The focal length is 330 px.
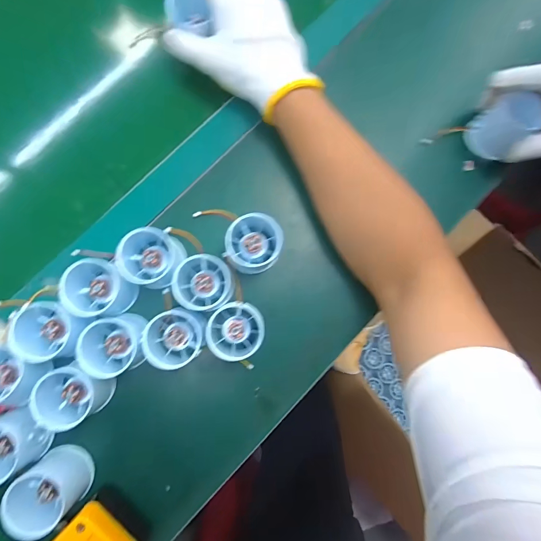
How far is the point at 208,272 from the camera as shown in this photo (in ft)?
1.130

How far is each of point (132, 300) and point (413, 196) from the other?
0.292m

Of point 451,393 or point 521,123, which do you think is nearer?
point 451,393

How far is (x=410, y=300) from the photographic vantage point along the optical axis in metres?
0.293

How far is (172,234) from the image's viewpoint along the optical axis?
35.7cm

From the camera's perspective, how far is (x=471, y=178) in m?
0.389

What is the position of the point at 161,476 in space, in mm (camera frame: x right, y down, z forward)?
(-110, 208, 336)

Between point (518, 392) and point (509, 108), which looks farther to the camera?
point (509, 108)

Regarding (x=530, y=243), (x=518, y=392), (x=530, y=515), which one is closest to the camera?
(x=530, y=515)

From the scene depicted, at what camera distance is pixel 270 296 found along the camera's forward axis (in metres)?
0.386

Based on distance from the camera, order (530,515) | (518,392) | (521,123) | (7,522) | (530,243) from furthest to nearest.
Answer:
(530,243) → (521,123) → (7,522) → (518,392) → (530,515)

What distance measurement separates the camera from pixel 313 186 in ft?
1.131

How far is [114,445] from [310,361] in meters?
0.220

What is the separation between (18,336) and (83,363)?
0.215ft

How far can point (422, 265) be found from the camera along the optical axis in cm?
28.7

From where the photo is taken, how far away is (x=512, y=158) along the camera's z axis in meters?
0.365

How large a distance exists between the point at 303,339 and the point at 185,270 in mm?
154

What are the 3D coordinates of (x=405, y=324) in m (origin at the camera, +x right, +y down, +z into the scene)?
(0.118, 0.047, 0.291)

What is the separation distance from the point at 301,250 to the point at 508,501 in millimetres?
270

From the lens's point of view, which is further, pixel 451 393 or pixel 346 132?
pixel 346 132

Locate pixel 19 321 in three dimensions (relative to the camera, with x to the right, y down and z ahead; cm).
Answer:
(-22.7, 4.6, 30.1)

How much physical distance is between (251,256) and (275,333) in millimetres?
99

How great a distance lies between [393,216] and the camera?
0.975 ft
